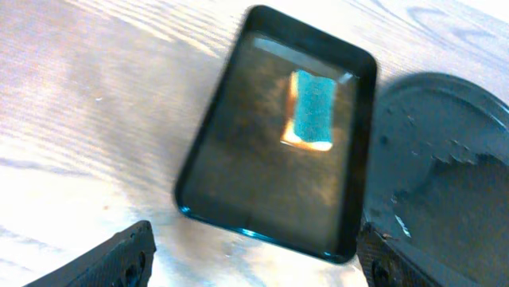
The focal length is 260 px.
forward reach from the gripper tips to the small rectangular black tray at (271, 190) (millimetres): 159
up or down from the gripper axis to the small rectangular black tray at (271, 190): down
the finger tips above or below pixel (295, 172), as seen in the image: below
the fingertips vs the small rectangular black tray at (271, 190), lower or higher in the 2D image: lower
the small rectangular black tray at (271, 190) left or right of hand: right
